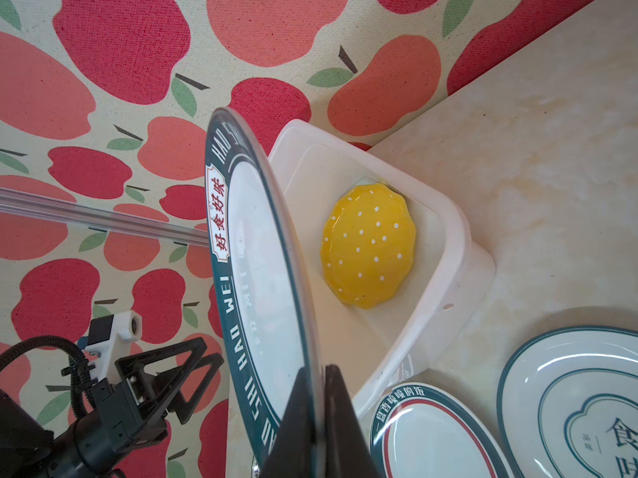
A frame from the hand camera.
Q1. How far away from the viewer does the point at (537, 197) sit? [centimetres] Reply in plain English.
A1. From where the picture was taken, the point at (537, 197) is about 30.8 centimeters away.

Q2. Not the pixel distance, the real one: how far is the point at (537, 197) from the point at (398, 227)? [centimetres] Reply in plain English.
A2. Taking depth into account, the point at (537, 197) and the point at (398, 227) are 16.8 centimeters apart.

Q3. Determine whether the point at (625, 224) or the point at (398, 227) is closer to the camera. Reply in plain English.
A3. Of the point at (398, 227) and the point at (625, 224), the one nearer the lens is the point at (625, 224).

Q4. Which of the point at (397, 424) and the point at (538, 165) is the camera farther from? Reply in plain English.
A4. Of the point at (397, 424) and the point at (538, 165), the one with the larger depth is the point at (397, 424).

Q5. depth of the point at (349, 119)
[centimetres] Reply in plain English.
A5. From the look of it, the point at (349, 119) is 46.3 centimeters from the camera.

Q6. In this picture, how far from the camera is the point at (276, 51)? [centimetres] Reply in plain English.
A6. The estimated depth of the point at (276, 51) from the camera is 35.2 centimeters.

